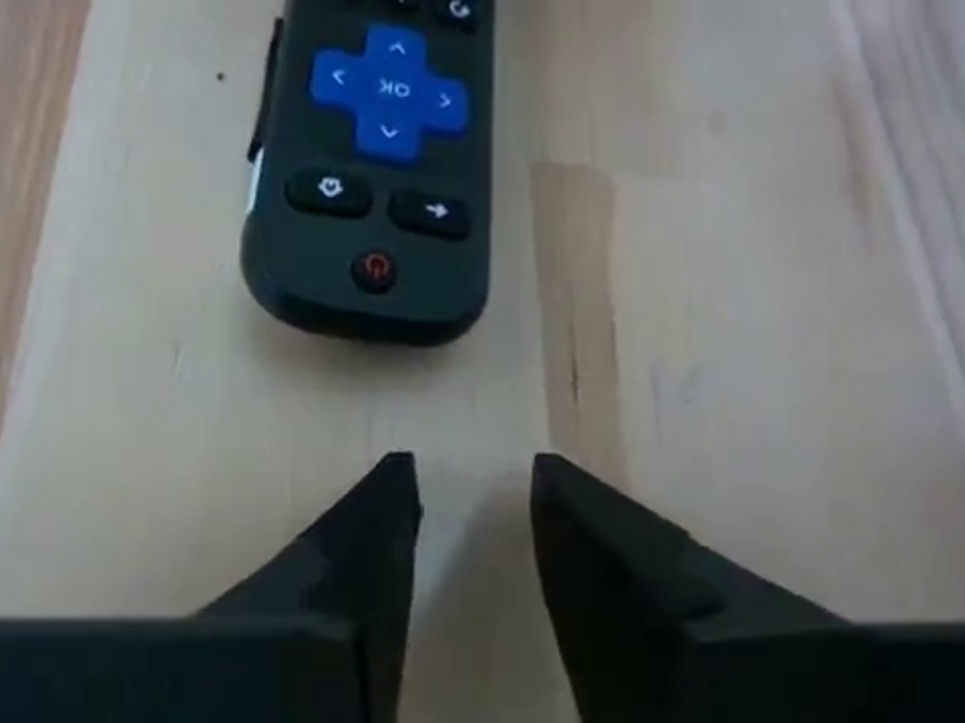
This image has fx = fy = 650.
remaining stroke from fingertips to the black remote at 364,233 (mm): 6
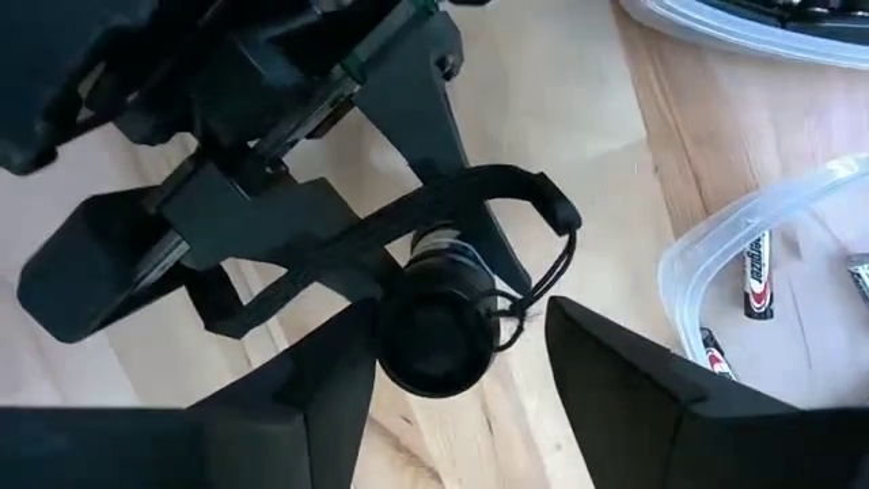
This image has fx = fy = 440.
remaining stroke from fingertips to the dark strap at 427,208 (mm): 22
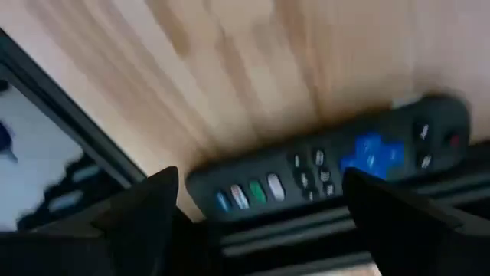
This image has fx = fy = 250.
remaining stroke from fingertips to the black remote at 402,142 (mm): 20
